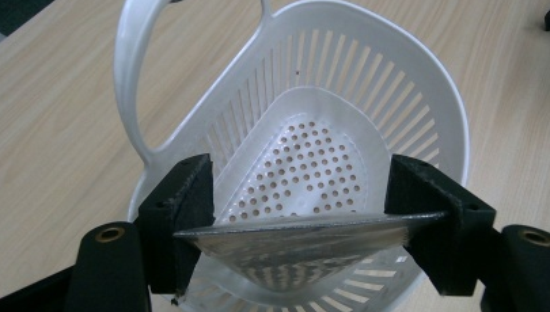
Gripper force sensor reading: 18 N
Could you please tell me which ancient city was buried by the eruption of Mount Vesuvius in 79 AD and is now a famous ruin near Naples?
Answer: Pompeii
how far away is the spot located at column 306, row 171 from the camera in this shot
Answer: approximately 0.222 m
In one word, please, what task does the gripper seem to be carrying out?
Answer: Placing
From where this photo was taken, how far away is the spot at pixel column 105, row 52?
Answer: approximately 0.265 m
I need to know which of the white basket located at column 421, row 107 and the spot at pixel column 285, row 82 is farther from the camera.
Answer: the spot at pixel column 285, row 82
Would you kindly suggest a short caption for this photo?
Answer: Gripper holding a shiny silver item over a white basket
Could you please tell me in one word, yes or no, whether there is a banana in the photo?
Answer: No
What depth would a depth sensor at the camera report for the spot at pixel column 314, row 52?
Answer: approximately 0.183 m
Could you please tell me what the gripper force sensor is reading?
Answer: The gripper force sensor is reading 18 N.
